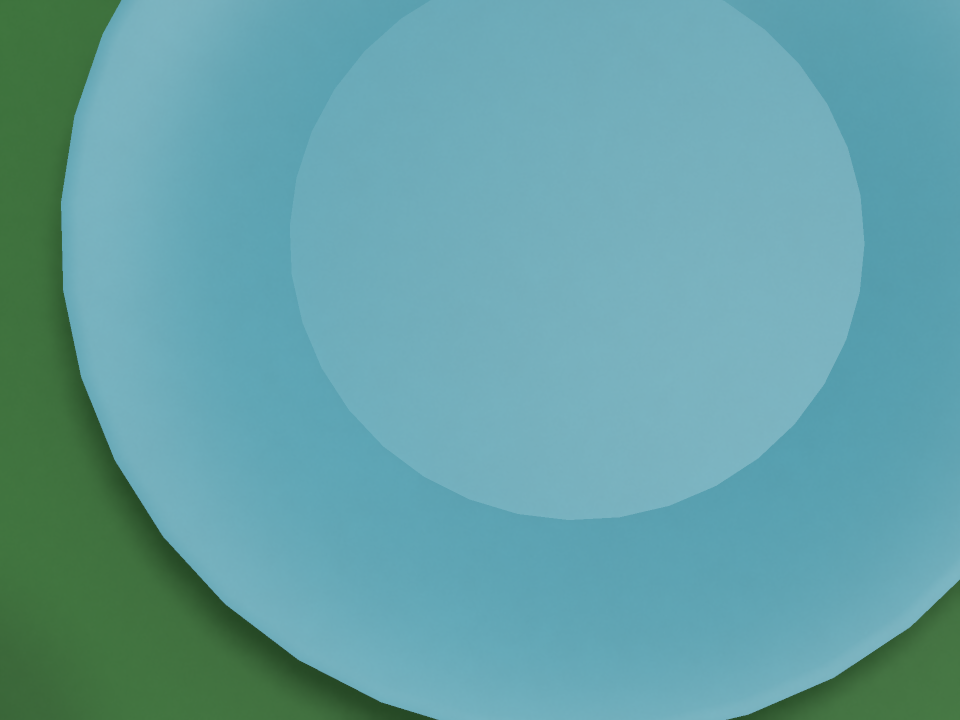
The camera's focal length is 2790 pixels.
<question>Can you measure the surface at column 777, row 153 to the surface at column 362, row 8?
a. 2 in
b. 3 in</question>
<answer>b.</answer>
<question>how far away is the surface at column 362, row 8 from the camera in this shot
a. 36 in
b. 20 in
c. 64 in</question>
<answer>b.</answer>
<question>Estimate how far from the lens the surface at column 101, row 578 is.
a. 12 in
b. 7 in
c. 20 in</question>
<answer>c.</answer>
<question>distance camera the surface at column 777, row 153
a. 11 in
b. 38 in
c. 20 in
d. 73 in</question>
<answer>c.</answer>
<question>Tell me if the surface at column 563, row 717 is nearer to the camera than 14 in.
a. No
b. Yes</question>
<answer>a.</answer>
<question>Along the viewing direction, how far away is the surface at column 365, row 503?
a. 19 in
b. 12 in</question>
<answer>a.</answer>
<question>What is the distance between the camera and the surface at column 920, row 426?
a. 19 in
b. 13 in
c. 9 in</question>
<answer>a.</answer>
<question>Give me the depth of the surface at column 351, row 421.
a. 7 in
b. 10 in
c. 20 in
d. 14 in</question>
<answer>c.</answer>
